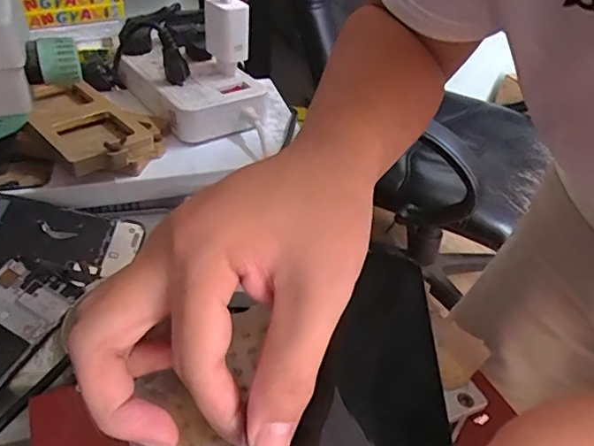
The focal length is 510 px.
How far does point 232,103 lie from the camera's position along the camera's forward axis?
0.503 m

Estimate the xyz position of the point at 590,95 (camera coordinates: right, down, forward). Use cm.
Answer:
(16.6, -7.3, 30.1)

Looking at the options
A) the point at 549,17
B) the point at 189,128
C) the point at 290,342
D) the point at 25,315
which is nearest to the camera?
the point at 290,342

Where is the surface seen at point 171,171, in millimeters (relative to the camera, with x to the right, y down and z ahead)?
(-119, -49, 479)

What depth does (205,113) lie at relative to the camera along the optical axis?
486 mm

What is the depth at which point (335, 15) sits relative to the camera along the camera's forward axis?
1.070 meters

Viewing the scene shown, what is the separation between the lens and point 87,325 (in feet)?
0.647

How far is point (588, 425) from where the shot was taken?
0.570 ft

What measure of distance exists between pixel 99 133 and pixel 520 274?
46.7 centimetres

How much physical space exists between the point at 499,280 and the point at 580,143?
30.8 cm

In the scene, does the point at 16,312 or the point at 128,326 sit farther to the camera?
the point at 16,312

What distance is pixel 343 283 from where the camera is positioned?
0.643ft

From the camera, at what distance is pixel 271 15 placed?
1066 mm

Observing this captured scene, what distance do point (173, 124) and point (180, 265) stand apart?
341 mm

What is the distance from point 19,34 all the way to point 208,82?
0.220 metres

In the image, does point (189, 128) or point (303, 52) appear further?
point (303, 52)

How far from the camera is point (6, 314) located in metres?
0.357

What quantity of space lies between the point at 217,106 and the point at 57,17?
266 millimetres

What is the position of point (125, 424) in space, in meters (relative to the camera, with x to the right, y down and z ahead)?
(-0.067, 0.078, 0.196)

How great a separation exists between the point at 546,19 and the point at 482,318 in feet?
1.237

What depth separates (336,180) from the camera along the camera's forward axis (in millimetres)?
218

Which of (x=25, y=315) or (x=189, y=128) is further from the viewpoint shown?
(x=189, y=128)

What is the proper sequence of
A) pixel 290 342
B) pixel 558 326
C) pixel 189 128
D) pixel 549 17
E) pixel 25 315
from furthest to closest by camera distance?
pixel 558 326, pixel 189 128, pixel 25 315, pixel 549 17, pixel 290 342
